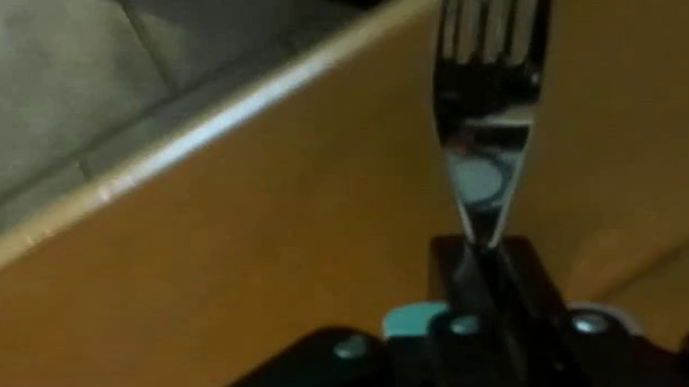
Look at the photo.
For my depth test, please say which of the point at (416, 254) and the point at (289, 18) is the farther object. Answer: The point at (289, 18), it's more distant.
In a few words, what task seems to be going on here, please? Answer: Gripping or moving a utensil
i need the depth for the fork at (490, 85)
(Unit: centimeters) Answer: That's 16.4 centimeters.
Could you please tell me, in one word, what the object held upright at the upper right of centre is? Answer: Fork
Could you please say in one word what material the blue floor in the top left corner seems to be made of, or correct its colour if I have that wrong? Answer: Grey
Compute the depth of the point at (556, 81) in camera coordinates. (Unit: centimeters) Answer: It's roughly 20.1 centimeters from the lens.
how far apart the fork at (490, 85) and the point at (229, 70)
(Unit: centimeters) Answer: Best guess: 97.4 centimeters.
